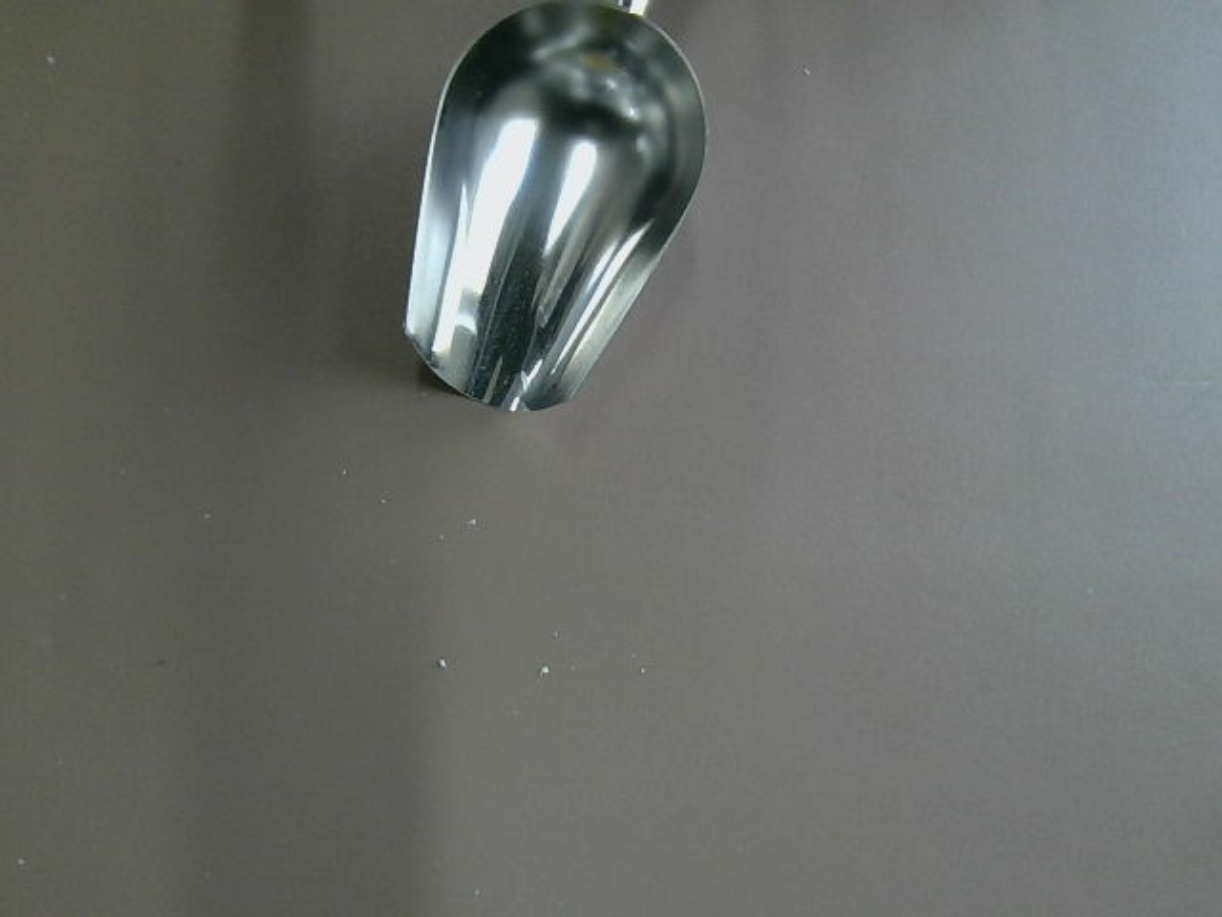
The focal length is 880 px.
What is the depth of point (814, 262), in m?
0.357
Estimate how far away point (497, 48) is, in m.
0.314
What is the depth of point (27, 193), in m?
0.342
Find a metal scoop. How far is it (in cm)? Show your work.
Pixel: (566, 157)
Opposite edges: (427, 180), (677, 223)
Size in pixels = √((677 − 427)² + (223 − 180)²) = 254 px
Real size ≈ 9.1 cm
Distance from the camera = focal length × real size ÷ size in pixels = 880 × 9.1 ÷ 254 = 31.5 cm
